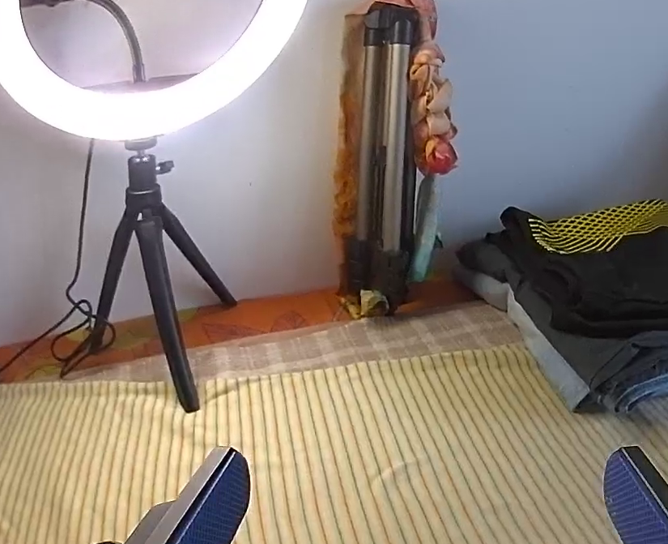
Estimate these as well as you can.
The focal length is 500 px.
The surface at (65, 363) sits 17.2 inches from the camera.
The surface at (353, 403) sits 15.0 inches from the camera.
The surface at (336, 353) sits 17.5 inches from the camera.
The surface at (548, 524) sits 10.4 inches from the camera.
